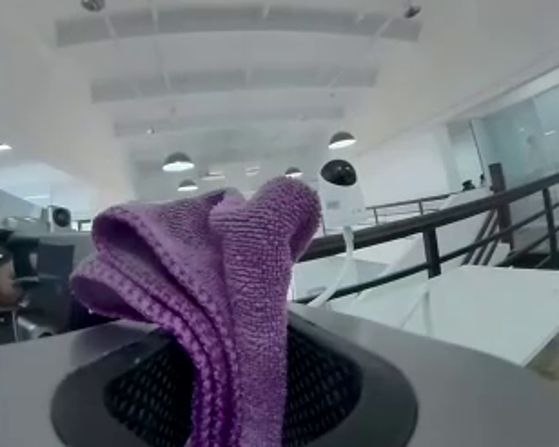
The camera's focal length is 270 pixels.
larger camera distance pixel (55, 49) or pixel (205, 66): Pixel (205, 66).
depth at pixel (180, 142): 20.9 feet.
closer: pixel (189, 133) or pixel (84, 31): Pixel (84, 31).
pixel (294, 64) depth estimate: 14.9 feet.
